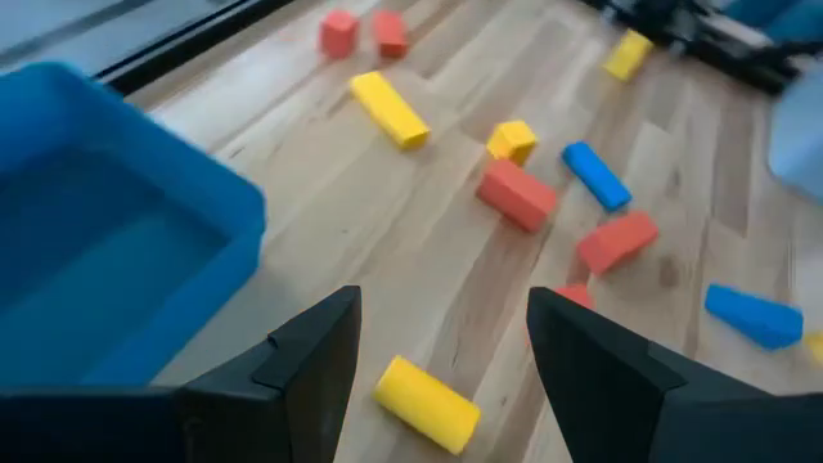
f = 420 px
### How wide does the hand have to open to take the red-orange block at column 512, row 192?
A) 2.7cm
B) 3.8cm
B

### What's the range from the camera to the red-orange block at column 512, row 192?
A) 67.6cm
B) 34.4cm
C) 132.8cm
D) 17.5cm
B

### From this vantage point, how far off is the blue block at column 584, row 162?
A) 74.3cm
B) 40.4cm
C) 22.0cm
B

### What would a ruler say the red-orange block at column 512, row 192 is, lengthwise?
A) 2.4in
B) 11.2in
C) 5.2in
A

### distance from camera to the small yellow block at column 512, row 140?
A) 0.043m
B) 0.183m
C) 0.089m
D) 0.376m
D

